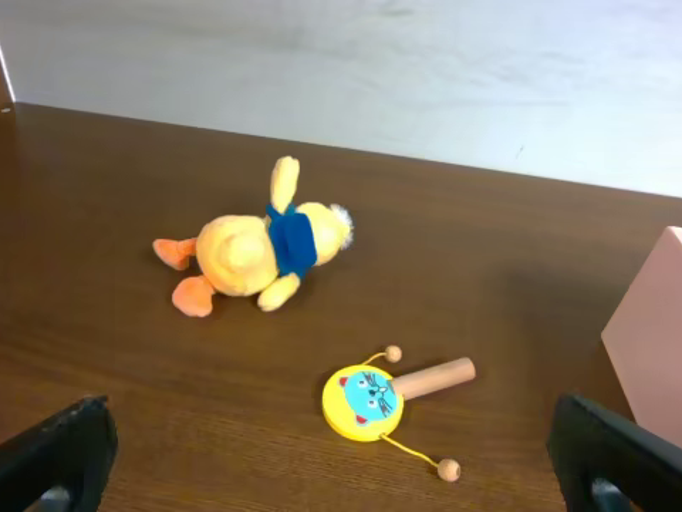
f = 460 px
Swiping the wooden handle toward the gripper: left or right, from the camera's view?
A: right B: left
B: left

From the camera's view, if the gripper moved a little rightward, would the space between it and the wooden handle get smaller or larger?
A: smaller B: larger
A: smaller

